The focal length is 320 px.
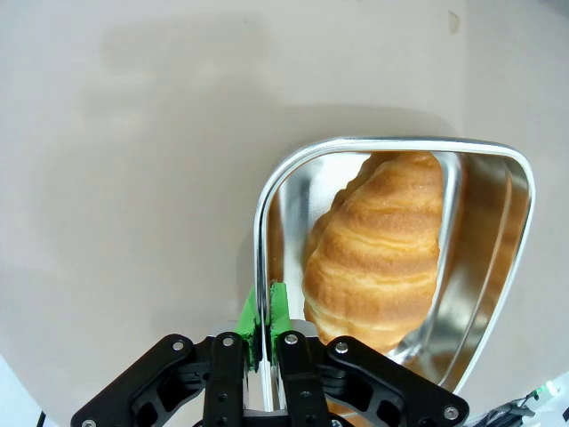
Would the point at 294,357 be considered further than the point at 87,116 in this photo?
No

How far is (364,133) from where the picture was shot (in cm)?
15.8

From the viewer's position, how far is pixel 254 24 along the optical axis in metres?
0.132

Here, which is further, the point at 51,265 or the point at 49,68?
the point at 51,265

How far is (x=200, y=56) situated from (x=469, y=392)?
397 millimetres

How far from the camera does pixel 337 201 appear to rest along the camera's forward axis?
0.169m

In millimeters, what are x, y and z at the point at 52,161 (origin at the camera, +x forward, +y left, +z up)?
(147, 131, 32)

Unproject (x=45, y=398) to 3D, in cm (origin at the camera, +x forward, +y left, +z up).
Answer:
(23.9, 25.8, -19.5)

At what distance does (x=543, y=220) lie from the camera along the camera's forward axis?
7.54 inches

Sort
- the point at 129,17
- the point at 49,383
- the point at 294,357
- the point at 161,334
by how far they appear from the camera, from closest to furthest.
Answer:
the point at 294,357, the point at 129,17, the point at 161,334, the point at 49,383

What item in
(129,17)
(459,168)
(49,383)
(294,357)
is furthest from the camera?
(49,383)

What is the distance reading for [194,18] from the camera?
128mm

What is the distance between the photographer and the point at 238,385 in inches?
3.28

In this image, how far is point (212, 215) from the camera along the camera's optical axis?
17.0 cm

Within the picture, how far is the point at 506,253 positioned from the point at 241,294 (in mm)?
158

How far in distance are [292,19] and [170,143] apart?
85 mm

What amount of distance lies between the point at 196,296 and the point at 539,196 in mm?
248

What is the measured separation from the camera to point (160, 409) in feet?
0.286

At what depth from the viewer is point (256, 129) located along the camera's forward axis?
15.3 cm

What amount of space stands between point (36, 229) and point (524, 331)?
42.5cm

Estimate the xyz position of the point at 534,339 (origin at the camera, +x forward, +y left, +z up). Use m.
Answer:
(0.259, -0.275, -0.133)

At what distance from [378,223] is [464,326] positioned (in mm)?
106
